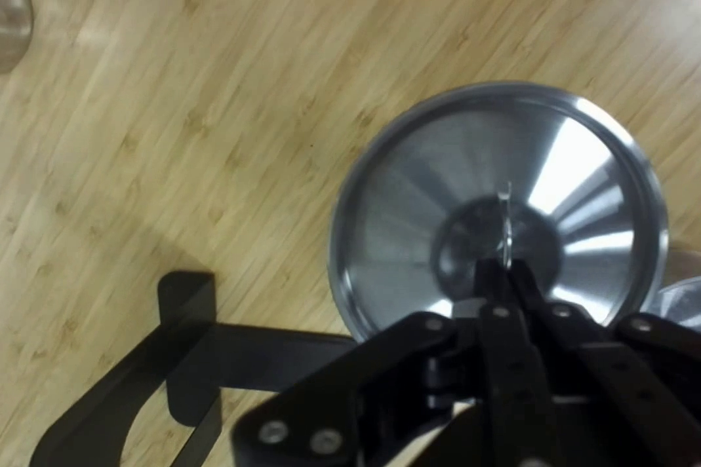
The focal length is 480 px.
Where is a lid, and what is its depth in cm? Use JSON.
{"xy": [406, 185], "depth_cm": 17.4}
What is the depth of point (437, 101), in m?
0.166
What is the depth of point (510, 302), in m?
0.137
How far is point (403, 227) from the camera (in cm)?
17.7
